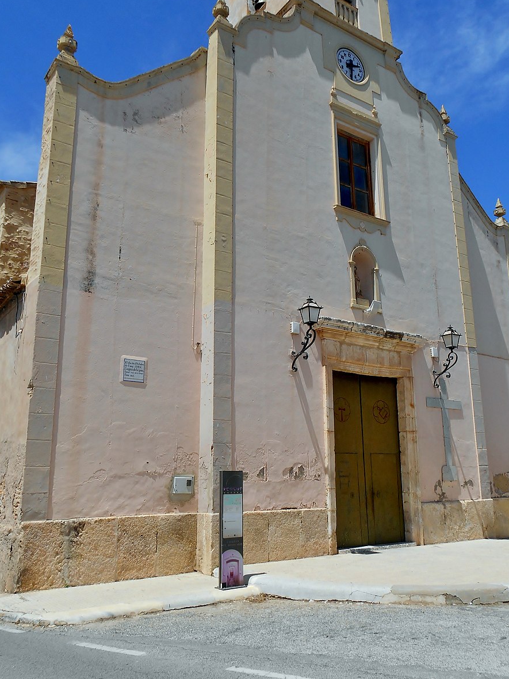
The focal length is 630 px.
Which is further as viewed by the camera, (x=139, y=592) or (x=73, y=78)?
(x=73, y=78)

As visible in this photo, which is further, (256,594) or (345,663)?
(256,594)

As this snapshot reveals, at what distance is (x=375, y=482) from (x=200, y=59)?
24.5ft

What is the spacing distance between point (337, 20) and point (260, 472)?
867 cm

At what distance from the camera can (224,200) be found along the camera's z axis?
9.35m

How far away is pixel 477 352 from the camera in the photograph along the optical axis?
12.7 metres

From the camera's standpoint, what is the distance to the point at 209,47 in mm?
10090

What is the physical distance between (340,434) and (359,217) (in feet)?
12.6

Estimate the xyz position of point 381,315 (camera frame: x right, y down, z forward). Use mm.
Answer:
(2235, -420, 11073)

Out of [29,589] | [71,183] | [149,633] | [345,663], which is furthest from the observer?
[71,183]

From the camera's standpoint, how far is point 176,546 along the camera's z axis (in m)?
8.20

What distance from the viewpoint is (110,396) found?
8098 millimetres

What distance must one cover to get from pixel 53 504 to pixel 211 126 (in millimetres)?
5905

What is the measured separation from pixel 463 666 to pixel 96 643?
2.76m

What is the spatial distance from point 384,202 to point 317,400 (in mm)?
4331

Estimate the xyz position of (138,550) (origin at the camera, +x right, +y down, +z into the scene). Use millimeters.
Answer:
(-1419, 2594, 7868)

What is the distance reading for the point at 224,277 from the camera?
906 cm

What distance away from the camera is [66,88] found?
852 cm

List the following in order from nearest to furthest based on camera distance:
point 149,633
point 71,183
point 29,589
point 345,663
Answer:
point 345,663 < point 149,633 < point 29,589 < point 71,183

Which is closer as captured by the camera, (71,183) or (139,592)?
(139,592)

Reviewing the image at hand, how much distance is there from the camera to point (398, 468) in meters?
10.9

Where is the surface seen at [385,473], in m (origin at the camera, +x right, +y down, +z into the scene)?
(2.22, 2.26, 10.72)

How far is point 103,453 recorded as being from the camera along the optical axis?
7.90m
